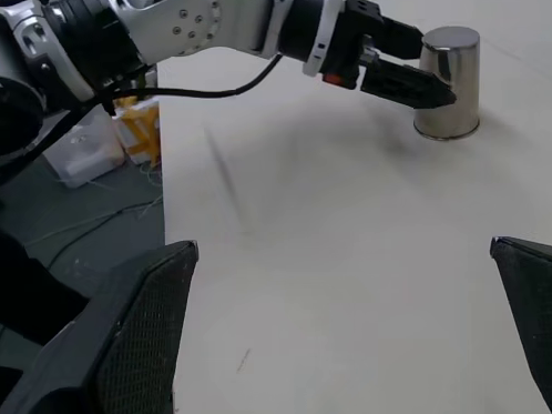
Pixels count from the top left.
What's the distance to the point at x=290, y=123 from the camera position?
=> 43 cm
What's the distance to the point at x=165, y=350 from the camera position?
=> 8 cm
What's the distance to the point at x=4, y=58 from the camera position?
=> 28 cm
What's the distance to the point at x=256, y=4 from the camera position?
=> 30 cm
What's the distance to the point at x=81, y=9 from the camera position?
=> 29 cm
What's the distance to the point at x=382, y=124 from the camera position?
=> 40 cm
